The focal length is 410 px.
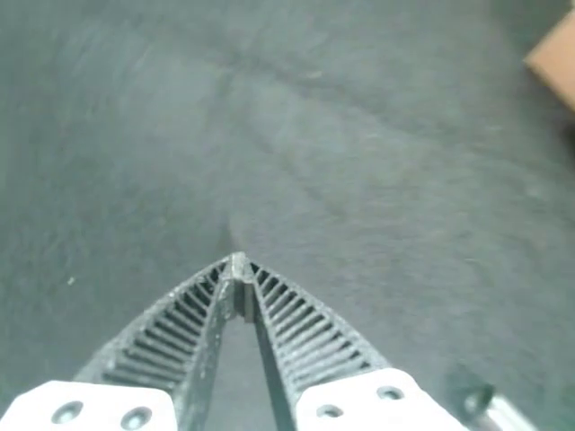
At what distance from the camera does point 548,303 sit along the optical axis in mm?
180

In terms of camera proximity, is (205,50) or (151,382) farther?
(205,50)

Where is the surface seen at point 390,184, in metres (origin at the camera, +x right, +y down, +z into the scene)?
(0.051, -0.011, 0.188)

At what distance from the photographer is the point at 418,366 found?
16.7cm

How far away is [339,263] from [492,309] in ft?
0.226

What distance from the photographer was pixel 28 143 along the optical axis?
0.179 metres

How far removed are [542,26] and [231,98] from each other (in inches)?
6.94

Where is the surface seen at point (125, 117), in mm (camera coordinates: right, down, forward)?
(-70, -42, 186)

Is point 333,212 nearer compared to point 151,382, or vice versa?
point 151,382

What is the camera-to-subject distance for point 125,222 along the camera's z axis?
173 millimetres

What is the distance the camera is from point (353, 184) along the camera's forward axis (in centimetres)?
18.7

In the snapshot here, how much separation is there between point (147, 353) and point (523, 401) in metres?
0.158

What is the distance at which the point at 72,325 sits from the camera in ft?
0.527

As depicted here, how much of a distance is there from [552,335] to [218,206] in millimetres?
155

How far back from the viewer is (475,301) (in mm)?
177

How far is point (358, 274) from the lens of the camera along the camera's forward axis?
17.6 centimetres

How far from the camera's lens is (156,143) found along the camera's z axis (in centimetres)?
18.4

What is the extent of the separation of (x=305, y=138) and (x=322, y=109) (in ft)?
0.058

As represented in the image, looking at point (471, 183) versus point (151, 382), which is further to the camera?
point (471, 183)

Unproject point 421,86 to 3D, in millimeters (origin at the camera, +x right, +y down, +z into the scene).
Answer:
(71, -61, 204)

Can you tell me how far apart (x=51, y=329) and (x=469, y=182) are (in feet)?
0.624
